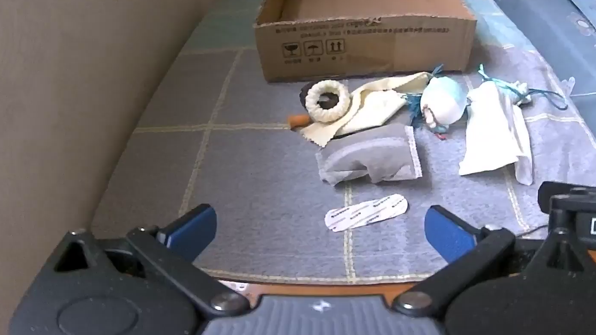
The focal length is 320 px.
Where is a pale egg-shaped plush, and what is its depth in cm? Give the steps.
Pixel: (444, 100)
Endpoints: (443, 76), (443, 127)
Size in pixels = 127 - 76 = 51 px
Actual size ~ 5.0 cm
Depth = focal length * actual size / size in pixels = 320 * 5.0 / 51 = 31.4 cm
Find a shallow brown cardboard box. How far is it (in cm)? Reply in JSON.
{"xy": [390, 34], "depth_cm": 33.2}
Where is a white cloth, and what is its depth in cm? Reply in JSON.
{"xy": [497, 135], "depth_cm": 25.8}
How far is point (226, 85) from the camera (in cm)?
38.4
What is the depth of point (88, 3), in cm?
26.2
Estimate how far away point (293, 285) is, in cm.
21.6
